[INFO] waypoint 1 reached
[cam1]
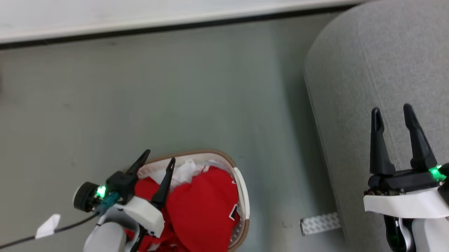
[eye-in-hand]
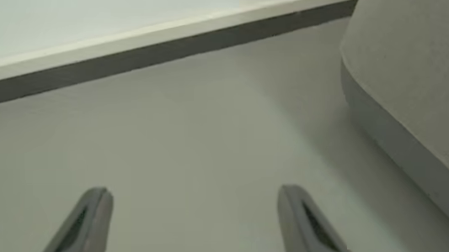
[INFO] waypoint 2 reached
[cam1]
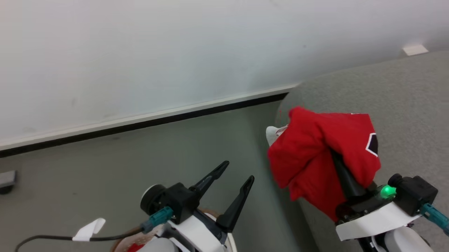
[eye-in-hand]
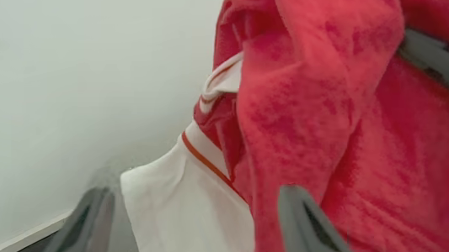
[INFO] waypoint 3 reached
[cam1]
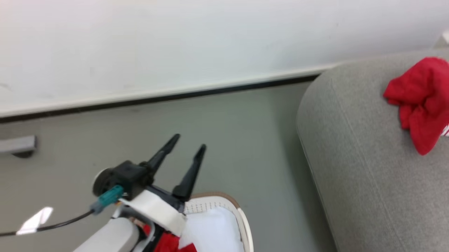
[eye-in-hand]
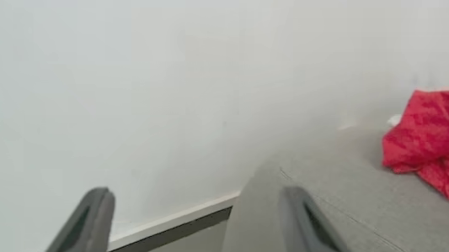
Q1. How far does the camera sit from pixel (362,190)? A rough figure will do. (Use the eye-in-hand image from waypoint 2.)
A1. 163 mm

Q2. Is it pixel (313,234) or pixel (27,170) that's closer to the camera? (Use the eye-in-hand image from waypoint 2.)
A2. pixel (313,234)

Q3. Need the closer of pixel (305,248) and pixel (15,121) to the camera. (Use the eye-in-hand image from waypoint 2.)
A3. pixel (305,248)

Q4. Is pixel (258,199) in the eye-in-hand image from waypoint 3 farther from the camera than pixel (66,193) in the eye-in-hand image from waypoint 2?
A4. nope

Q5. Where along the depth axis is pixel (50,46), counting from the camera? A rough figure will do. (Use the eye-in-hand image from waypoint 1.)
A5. 560 mm

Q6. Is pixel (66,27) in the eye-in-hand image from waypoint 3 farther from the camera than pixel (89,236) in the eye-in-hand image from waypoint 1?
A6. yep

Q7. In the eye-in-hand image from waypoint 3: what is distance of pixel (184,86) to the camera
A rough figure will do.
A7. 717 mm

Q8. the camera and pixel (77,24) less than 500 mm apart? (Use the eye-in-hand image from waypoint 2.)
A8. nope

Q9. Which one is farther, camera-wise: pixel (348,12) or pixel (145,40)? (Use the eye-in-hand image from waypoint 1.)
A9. pixel (348,12)

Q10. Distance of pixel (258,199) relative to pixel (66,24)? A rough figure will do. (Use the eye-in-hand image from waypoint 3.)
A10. 353 mm

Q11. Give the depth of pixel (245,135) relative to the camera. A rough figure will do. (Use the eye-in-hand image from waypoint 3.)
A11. 885 mm

